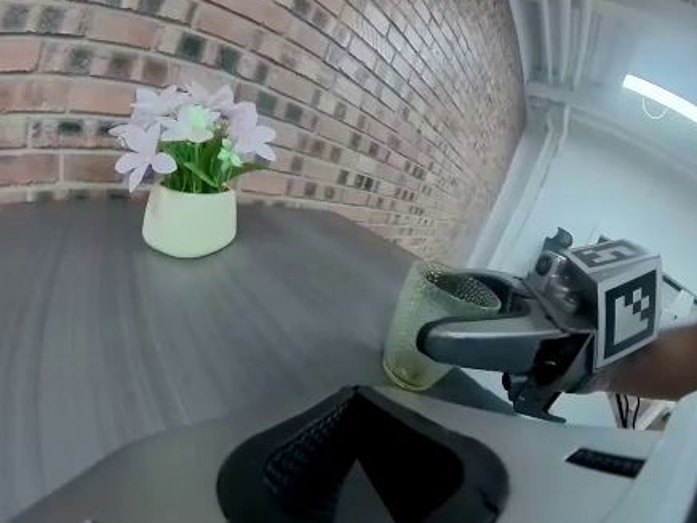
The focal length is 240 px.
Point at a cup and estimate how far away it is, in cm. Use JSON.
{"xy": [434, 293], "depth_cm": 15.8}
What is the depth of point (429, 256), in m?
1.782
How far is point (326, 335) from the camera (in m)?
0.230
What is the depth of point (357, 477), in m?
0.123
